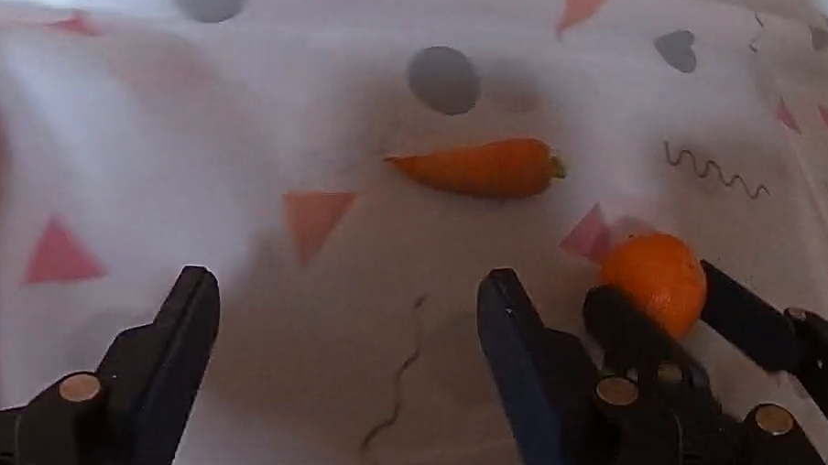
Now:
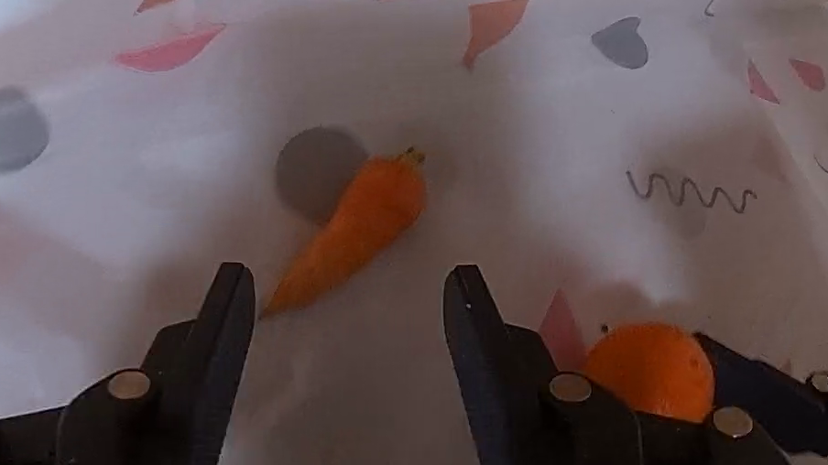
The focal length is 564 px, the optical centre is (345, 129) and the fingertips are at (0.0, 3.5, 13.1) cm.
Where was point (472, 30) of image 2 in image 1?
[565, 6]
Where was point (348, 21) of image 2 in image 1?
out of view
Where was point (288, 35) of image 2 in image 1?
out of view
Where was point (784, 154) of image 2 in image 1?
[797, 170]
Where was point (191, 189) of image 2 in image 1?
[345, 69]
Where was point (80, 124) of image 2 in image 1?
[272, 4]
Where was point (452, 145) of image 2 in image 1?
[539, 85]
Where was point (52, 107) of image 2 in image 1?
out of view
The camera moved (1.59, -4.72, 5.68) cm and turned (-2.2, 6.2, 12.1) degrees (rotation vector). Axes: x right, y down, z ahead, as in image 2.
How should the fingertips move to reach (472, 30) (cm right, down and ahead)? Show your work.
In image 1: (565, 6)
Lens distortion: too large to triangulate
Depth by eye ≈ 18.5 cm
Right of the camera = (x − centre x) × depth ÷ focal length = (472 − 345) × 18.5 ÷ 564 = 4.2 cm
Down from the camera = (y − centre y) × depth ÷ focal length = (30 − 129) × 18.5 ÷ 564 = -3.2 cm
From the fingertips = (right, down, depth) − fingertips = (4.2, -3.2, 18.5) − (0.0, 3.5, 13.1) = (4.2, -6.7, 5.4) cm
Would closing now pinch that exact spot? no
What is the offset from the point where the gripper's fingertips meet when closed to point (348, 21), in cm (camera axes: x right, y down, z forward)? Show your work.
In image 1: out of view, so can't triangulate
Depth by eye ≈ 17.3 cm
Right of the camera = (x − centre x) × depth ÷ focal length = (348 − 345) × 17.3 ÷ 564 = 0.1 cm
Down from the camera = (y − centre y) × depth ÷ focal length = (21 − 129) × 17.3 ÷ 564 = -3.3 cm
From the fingertips = (right, down, depth) − fingertips = (0.1, -3.3, 17.3) − (0.0, 3.5, 13.1) = (0.1, -6.8, 4.2) cm
Would closing now pinch that exact spot? no
